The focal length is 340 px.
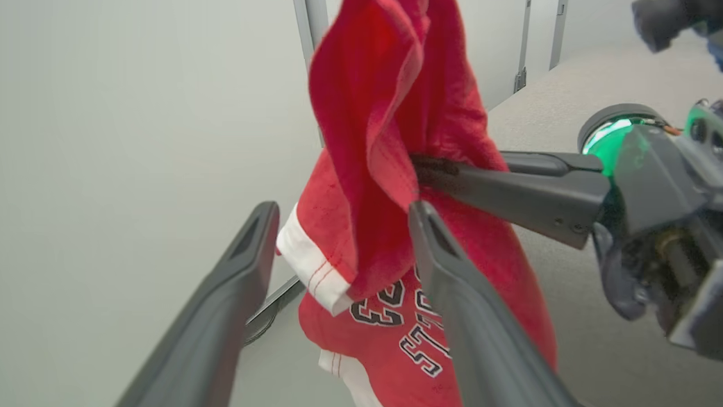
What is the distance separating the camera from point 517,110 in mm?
667

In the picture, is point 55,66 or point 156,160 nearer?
point 55,66

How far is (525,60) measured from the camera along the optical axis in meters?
1.383

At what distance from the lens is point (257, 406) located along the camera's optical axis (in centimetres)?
60.8

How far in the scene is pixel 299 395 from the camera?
61.6 cm

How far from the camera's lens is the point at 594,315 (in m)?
0.369

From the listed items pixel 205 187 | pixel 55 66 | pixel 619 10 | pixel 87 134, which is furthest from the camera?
pixel 619 10

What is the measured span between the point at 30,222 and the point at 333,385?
51.8 centimetres

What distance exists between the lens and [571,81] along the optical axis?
0.774m

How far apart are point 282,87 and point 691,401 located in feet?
2.160

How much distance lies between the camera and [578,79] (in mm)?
775

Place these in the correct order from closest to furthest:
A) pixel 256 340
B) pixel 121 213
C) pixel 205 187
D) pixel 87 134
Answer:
pixel 87 134 → pixel 121 213 → pixel 205 187 → pixel 256 340

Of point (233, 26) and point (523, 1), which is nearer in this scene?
point (233, 26)

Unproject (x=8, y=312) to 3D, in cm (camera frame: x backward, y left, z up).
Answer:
(-38.3, 42.3, -13.3)

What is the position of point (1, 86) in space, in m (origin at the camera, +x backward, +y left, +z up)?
(-0.322, 0.376, 0.121)

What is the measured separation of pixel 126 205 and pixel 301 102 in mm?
328

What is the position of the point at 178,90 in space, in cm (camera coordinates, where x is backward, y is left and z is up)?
(-45.4, 25.3, 15.7)

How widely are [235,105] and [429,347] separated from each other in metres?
0.474

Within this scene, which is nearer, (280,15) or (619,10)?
(280,15)

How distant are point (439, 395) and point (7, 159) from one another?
1.577ft

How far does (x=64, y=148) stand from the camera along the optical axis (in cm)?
38.0

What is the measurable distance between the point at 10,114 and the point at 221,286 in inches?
17.52

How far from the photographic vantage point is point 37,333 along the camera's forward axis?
1.347 ft
